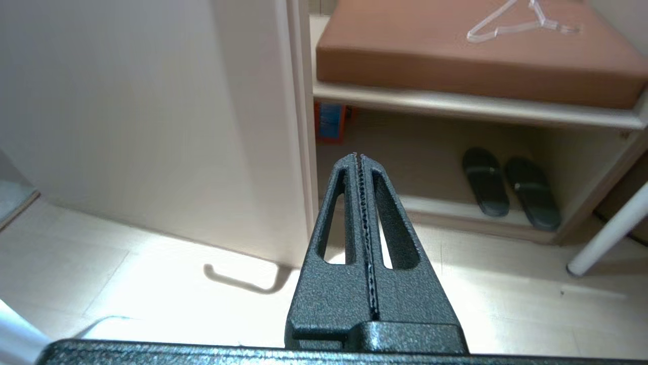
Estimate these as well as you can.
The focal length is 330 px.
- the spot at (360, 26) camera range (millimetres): 792
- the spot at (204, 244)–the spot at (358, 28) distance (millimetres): 737
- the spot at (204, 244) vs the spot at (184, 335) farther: spot at (204, 244)
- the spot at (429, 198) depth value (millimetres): 1009
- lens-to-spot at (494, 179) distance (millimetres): 1012
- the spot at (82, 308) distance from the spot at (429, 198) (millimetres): 1017
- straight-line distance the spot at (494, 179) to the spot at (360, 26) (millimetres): 614
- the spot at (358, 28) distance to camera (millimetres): 788
